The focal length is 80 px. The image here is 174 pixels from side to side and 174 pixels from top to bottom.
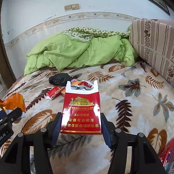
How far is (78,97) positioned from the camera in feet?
0.402

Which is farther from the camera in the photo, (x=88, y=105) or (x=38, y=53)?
(x=38, y=53)

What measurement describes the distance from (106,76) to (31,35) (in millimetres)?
1037

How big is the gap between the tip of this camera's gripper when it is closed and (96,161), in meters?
0.133

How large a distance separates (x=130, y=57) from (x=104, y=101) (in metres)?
0.473

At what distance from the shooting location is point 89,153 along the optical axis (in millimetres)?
150

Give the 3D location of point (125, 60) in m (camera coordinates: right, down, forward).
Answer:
(0.309, -0.212, 0.578)

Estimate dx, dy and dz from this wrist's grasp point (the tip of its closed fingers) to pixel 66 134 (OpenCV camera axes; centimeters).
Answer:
(-4.8, 9.0, 7.3)

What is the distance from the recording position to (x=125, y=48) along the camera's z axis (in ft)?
2.090

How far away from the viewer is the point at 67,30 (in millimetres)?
726

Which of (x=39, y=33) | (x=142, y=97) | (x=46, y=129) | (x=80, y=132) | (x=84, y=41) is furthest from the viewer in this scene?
(x=39, y=33)

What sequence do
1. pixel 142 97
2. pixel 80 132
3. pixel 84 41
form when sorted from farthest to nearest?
pixel 84 41
pixel 142 97
pixel 80 132

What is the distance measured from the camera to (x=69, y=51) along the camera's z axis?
60.0 centimetres

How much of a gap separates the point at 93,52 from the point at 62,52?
251 mm

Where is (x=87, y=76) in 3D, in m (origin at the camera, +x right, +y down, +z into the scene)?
(0.000, -0.067, 0.506)

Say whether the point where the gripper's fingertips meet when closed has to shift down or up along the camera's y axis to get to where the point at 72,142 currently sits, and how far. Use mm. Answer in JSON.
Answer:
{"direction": "down", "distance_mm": 100}

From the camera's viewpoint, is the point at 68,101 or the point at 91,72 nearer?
the point at 68,101

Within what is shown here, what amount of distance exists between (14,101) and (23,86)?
0.486m

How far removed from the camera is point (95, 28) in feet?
2.606

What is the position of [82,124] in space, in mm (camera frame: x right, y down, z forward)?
(-6, 48, 99)

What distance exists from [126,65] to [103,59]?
19.6 cm

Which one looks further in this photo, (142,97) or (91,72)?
(91,72)

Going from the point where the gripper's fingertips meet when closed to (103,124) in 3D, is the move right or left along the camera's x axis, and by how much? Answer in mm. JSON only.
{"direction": "right", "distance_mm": 30}

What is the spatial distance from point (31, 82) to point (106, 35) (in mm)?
802

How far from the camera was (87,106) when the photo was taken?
114 mm

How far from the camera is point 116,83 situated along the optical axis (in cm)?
39.1

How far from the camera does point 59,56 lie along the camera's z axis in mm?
582
